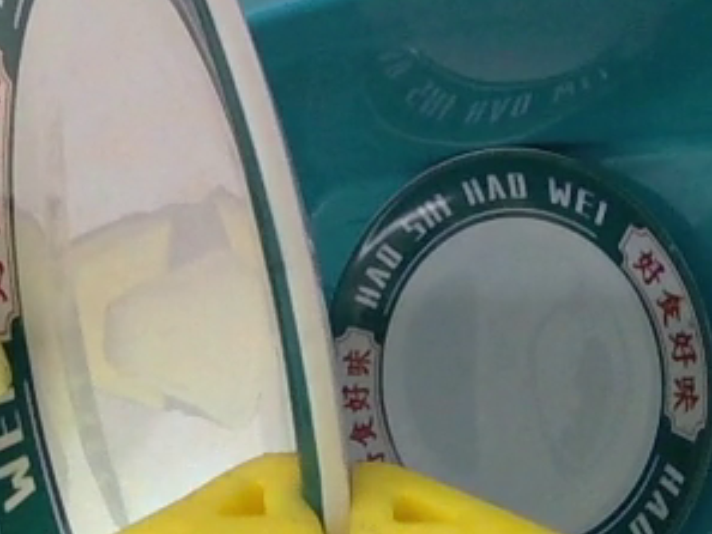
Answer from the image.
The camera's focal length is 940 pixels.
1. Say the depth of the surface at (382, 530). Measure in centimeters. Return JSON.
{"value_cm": 8}
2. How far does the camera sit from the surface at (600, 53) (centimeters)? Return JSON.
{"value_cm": 27}
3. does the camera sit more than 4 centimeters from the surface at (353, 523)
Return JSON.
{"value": true}
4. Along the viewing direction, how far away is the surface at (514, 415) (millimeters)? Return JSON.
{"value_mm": 385}
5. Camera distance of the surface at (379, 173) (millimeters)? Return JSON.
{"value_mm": 435}
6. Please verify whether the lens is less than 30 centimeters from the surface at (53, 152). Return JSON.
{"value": true}
